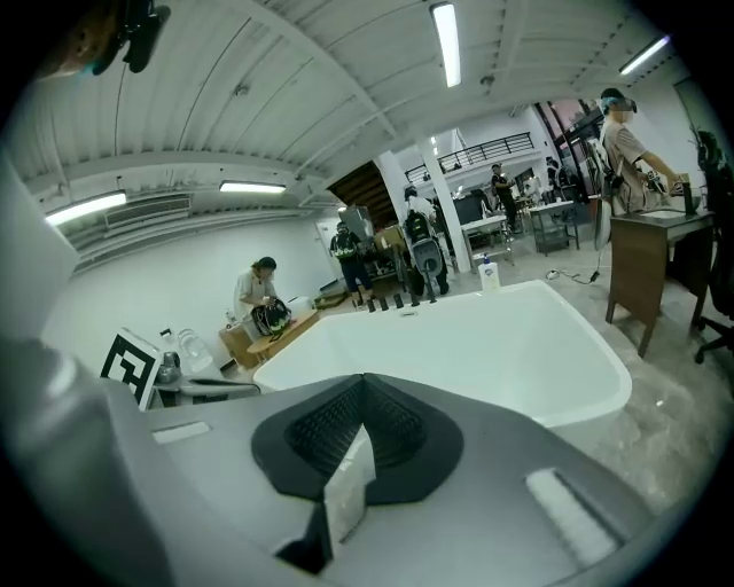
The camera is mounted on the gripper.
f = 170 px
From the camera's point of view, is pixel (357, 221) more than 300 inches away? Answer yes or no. no
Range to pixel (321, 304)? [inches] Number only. 158
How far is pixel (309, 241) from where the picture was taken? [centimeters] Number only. 462
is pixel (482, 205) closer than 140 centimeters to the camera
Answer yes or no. no
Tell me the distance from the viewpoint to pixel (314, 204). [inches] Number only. 162
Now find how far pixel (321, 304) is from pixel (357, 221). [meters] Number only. 2.04
